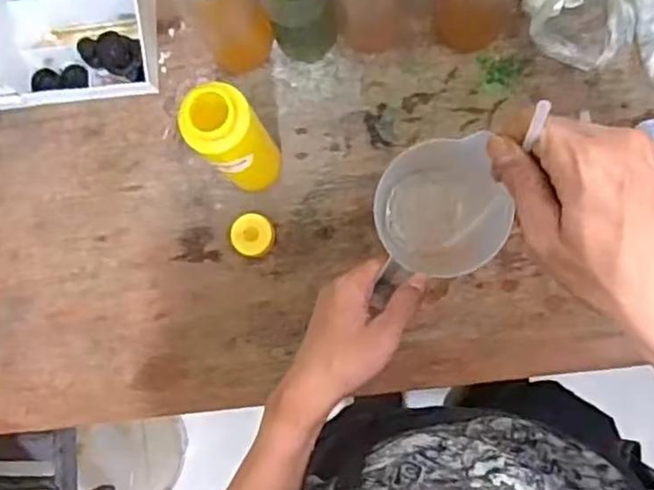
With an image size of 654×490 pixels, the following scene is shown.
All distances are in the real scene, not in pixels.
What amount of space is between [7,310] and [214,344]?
0.23 metres

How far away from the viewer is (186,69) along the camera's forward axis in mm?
749

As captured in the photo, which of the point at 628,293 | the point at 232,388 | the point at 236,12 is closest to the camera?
the point at 628,293

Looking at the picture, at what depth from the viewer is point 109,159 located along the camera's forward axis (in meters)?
0.76

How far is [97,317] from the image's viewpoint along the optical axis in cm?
73.1

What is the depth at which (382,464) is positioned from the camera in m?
0.45

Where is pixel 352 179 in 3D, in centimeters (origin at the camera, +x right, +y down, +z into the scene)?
(2.5, -6.7, 72.1)

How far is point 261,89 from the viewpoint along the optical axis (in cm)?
72.9

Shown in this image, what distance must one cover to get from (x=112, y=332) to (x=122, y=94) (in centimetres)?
25.5

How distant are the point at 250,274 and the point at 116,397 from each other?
0.646 ft

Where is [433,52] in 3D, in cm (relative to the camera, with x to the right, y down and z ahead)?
(10.8, -19.5, 72.6)

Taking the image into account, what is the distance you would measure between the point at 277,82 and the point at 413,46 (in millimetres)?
144

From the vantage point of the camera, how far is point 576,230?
1.135 feet

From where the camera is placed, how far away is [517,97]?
0.71 meters

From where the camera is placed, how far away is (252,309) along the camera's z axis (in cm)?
71.0

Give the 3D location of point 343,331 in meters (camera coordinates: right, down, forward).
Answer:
(0.012, 0.064, 0.502)

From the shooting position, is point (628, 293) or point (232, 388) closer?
point (628, 293)

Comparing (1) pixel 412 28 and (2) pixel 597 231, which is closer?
(2) pixel 597 231

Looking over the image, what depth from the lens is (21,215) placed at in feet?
2.43

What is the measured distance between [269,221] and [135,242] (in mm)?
148

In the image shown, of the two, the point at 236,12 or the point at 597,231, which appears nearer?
the point at 597,231

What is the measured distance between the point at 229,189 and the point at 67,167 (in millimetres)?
185

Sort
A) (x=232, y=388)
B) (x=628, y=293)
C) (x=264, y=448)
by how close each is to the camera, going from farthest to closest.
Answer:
(x=232, y=388)
(x=264, y=448)
(x=628, y=293)
